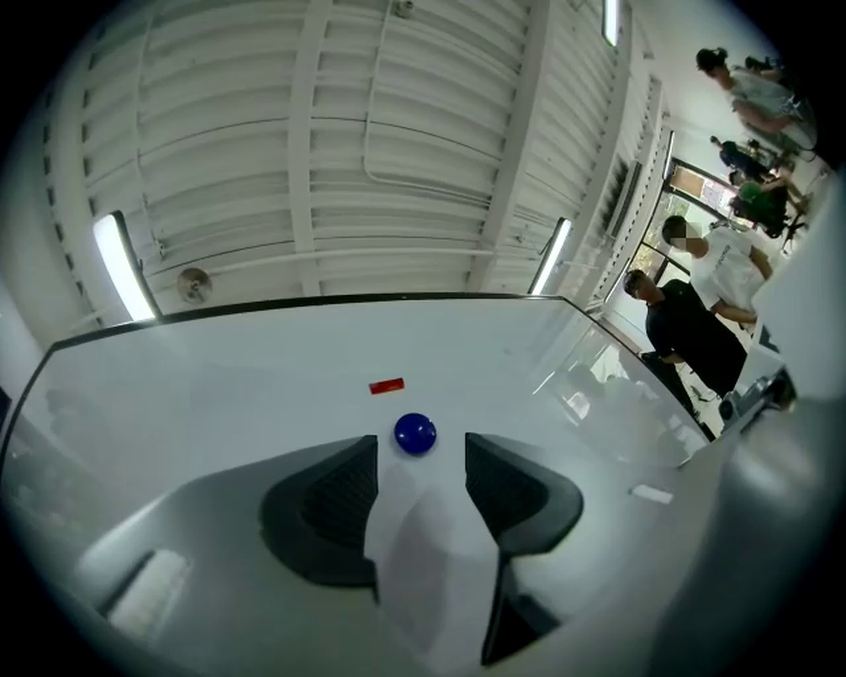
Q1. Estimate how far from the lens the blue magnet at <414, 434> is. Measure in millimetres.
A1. The camera is 118 mm from the blue magnet at <414, 434>.

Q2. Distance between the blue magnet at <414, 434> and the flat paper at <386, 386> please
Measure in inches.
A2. Somewhere around 1.8 in.

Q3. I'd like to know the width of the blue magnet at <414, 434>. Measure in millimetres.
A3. I'd put it at 28 mm.

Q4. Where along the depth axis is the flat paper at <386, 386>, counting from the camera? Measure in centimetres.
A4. Close to 15.2 cm.

